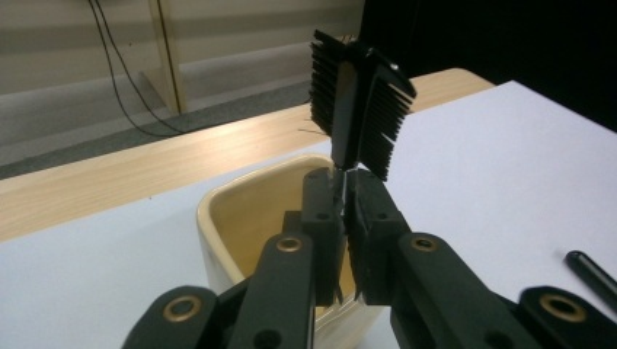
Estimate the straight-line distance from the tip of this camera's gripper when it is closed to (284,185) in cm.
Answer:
6.5

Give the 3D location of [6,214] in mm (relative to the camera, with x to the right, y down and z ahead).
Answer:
(-258, 34, 267)

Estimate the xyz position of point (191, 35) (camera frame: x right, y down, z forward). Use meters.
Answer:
(-0.468, -0.553, 1.250)

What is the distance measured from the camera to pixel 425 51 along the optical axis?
1321 mm

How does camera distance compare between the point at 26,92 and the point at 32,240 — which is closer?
the point at 32,240

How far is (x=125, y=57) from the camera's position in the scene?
1.137 meters

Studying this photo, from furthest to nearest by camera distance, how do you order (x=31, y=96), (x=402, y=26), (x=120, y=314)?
(x=402, y=26) → (x=31, y=96) → (x=120, y=314)

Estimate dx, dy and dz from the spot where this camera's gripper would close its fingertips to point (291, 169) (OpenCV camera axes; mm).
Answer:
(-19, -10, 57)

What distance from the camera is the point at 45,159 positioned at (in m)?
1.175

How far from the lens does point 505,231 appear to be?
0.297 meters

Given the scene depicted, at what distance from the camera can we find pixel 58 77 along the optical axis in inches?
41.18

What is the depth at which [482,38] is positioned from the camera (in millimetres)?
1088

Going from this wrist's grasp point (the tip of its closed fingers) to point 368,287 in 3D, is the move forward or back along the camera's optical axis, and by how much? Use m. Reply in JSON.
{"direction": "back", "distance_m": 0.033}

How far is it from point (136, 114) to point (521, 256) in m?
1.443

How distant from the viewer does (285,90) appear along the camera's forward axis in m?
1.736

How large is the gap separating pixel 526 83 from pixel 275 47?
1.057m

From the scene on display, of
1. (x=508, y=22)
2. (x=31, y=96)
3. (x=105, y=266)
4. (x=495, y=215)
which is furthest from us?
(x=31, y=96)

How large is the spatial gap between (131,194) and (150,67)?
43.79 inches

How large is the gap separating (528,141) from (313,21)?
4.504ft

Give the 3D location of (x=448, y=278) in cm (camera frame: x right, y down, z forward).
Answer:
(2.7, 2.0, 6.1)

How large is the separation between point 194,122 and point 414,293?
1496 mm

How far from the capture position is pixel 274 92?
171.1 cm

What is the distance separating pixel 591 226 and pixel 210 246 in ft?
1.235

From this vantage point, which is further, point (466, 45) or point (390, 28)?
point (390, 28)

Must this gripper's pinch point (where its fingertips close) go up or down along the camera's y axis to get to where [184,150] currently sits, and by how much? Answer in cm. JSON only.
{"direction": "up", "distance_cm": 3.4}

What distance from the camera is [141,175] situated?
31.6 centimetres

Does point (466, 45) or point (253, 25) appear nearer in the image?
point (466, 45)
